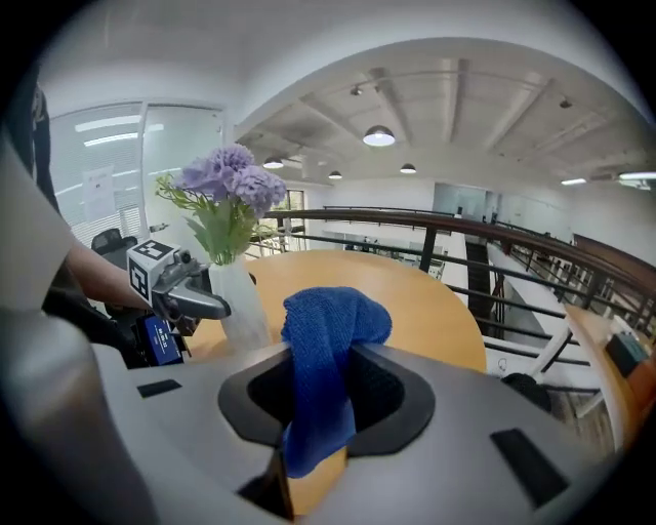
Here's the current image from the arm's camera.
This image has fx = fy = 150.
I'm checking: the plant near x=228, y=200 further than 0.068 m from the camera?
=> Yes
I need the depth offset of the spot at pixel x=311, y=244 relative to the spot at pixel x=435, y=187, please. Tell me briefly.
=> 2.59 m farther.
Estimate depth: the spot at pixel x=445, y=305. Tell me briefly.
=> 0.43 m.
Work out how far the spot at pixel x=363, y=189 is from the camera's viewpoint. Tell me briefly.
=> Maybe 6.37 m.
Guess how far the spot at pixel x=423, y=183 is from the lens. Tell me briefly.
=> Depth: 5.04 m.
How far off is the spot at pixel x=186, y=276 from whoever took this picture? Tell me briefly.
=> Estimated at 0.19 m.
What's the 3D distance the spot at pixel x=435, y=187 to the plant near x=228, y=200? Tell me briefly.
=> 7.14 m
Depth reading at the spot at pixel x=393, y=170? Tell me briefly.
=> Roughly 5.36 m.
